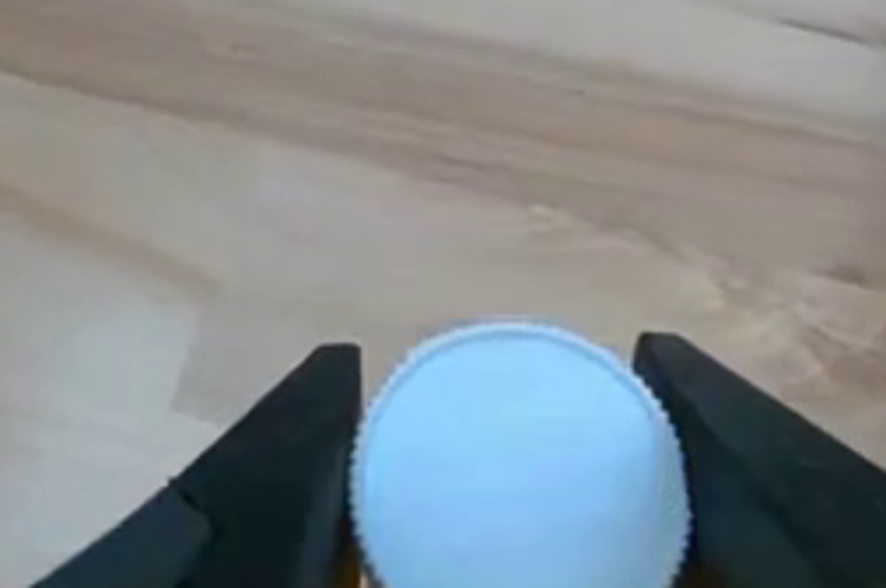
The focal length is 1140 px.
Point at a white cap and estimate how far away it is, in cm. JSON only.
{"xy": [520, 484], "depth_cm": 8.3}
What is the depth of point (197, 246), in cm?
16.1
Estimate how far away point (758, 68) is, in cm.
18.0
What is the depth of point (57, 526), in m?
0.143
